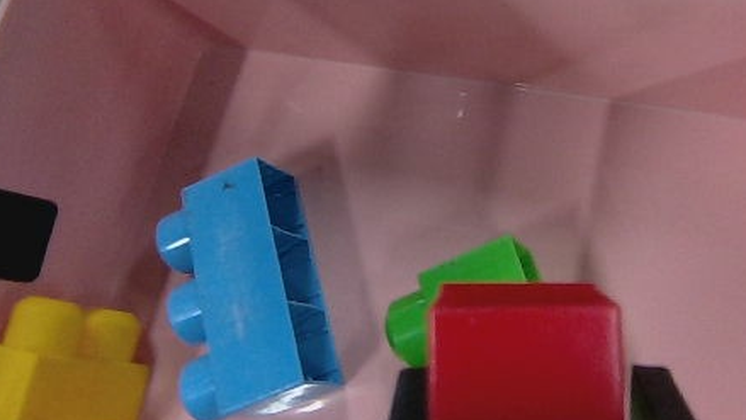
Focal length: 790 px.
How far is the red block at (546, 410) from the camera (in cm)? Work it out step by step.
Actual span ≈ 3.0 cm
Endpoints: (429, 410), (622, 410)
Span in pixels = 622 − 429 = 193 px
Distance = focal length × actual span ÷ span in pixels = 790 × 3.0 ÷ 193 = 12.3 cm
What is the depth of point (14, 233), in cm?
27.0
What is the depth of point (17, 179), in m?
0.316
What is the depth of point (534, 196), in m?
0.319
